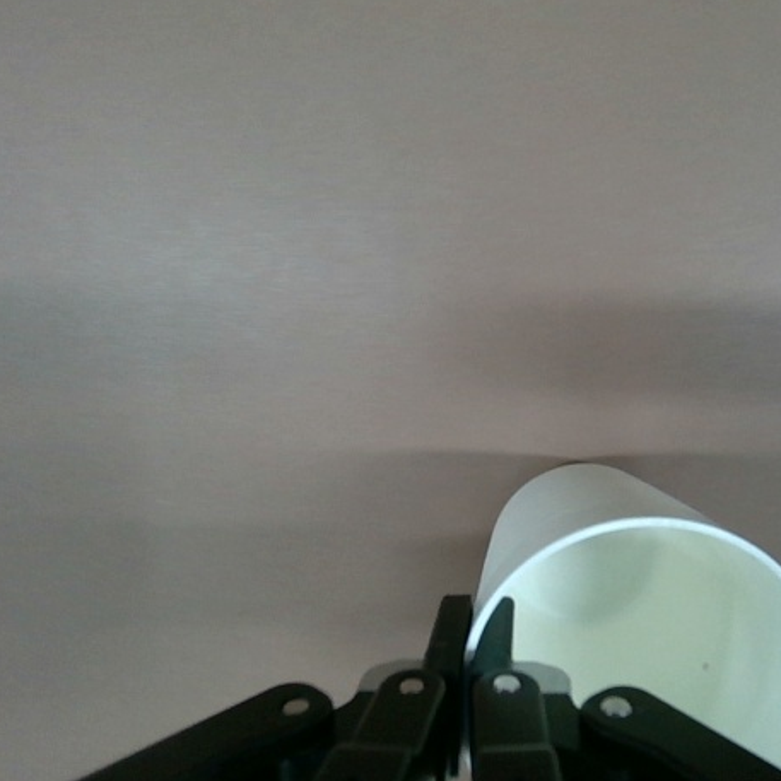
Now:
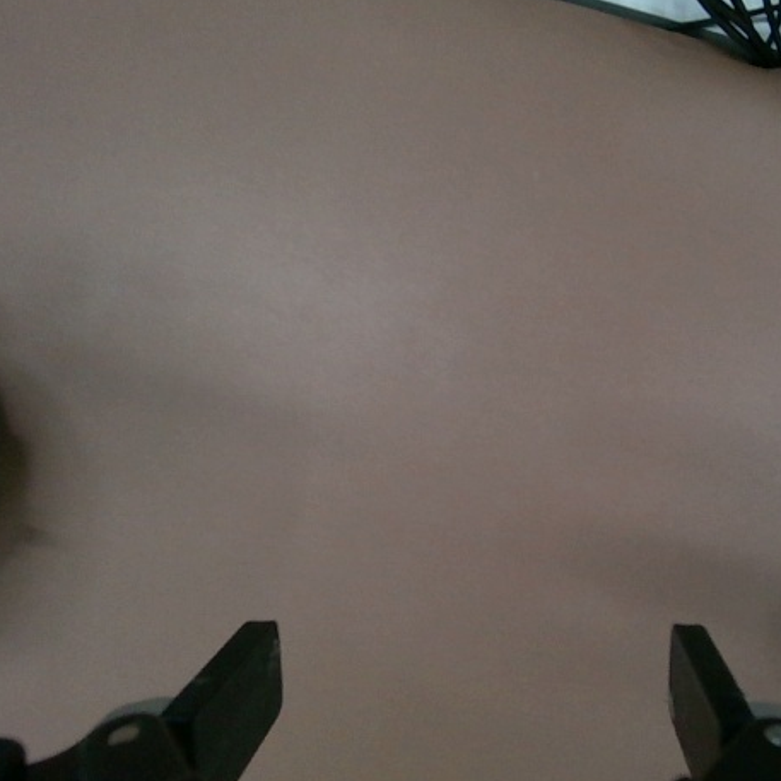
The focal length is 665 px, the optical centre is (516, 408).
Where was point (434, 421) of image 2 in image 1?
[385, 268]
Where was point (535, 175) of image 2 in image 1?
out of view
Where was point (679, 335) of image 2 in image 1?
out of view
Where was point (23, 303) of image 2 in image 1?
out of view
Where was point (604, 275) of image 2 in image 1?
out of view
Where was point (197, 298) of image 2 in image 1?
out of view
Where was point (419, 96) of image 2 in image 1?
out of view
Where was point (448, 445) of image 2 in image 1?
[428, 312]
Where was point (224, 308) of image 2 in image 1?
out of view
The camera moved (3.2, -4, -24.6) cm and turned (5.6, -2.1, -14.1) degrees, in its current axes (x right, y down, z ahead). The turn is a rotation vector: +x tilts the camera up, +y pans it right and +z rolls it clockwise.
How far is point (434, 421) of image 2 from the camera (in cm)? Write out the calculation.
In image 1: (385, 268)
Lens distortion: small
Without the rotation = (385, 268) rotated by (-5.6, 2.1, 14.1) degrees = (441, 311)
Parallax in y = 311 - 421 = -110 px
Pixels from centre = 311 - 408 = -97 px
Depth = (focal length × move down - pixels from centre × move ahead) / parallax = (665 × (-4) - (-97) × (-24.6)) / (-110) = (-2660 - 2386.2) / (-110) = -5046.2 / (-110) = 45.9 cm
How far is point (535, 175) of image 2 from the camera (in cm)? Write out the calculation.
In image 1: out of view, so can't triangulate
Estimated depth ≈ 44.4 cm
